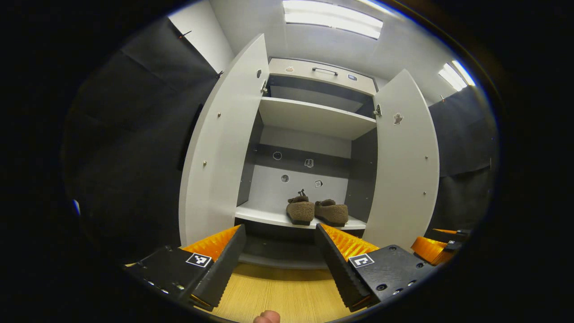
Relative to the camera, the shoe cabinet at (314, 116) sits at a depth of 56.6 centimeters.
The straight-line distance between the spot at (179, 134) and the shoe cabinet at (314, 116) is 79.3 centimeters.
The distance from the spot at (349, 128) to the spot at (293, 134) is 29.5 centimeters.
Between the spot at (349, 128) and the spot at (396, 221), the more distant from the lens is the spot at (349, 128).
